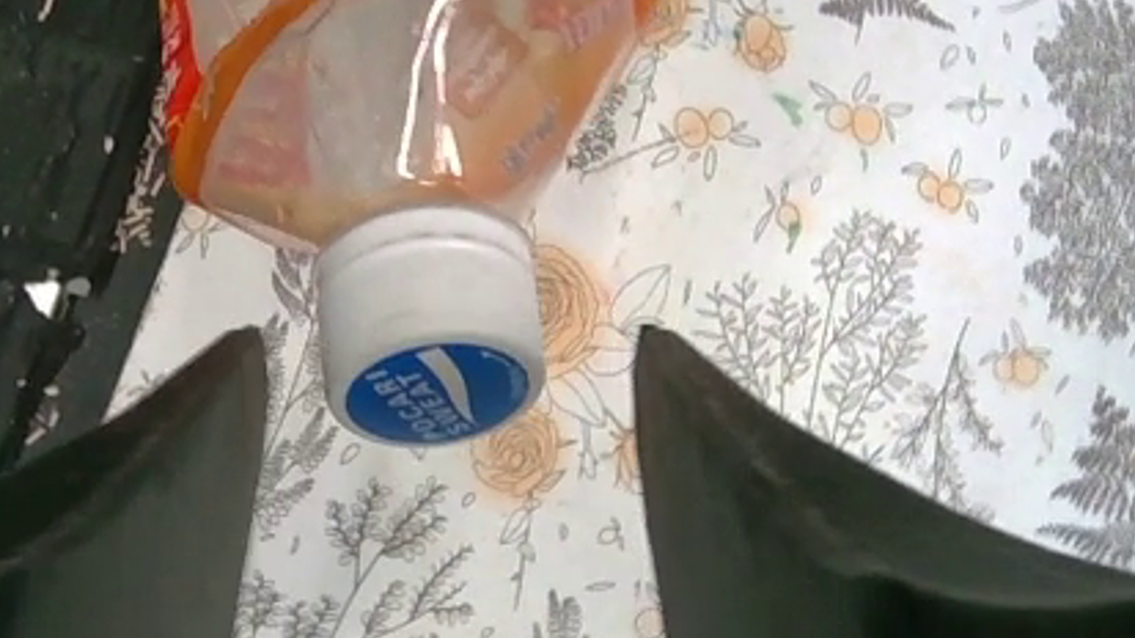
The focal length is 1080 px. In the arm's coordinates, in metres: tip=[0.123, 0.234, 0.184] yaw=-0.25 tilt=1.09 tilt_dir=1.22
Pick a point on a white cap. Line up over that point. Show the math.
White cap: pixel (427, 306)
Spot straight below the gripper: (452, 354)
Gap right in the image ≈ -0.005 m
Gap up in the image ≈ 0.005 m
Image right, in the arm's axes = (cos(yaw), sin(yaw)) = (cos(-0.25), sin(-0.25)) = (0.969, -0.247)
Image up, in the arm's axes = (-sin(yaw), cos(yaw)) = (0.247, 0.969)
Move = gap right × image right + gap up × image up = -0.005 × (0.969, -0.247) + 0.005 × (0.247, 0.969) = (-0.004, 0.006) m
Goal = tip + move = (0.123, 0.234) + (-0.004, 0.006) = (0.119, 0.240) m
Length of the move = √((-0.004)² + 0.006²) = 0.007 m
Lined up to begin with (within 0.02 m)? 0.007 < 0.02, so yes
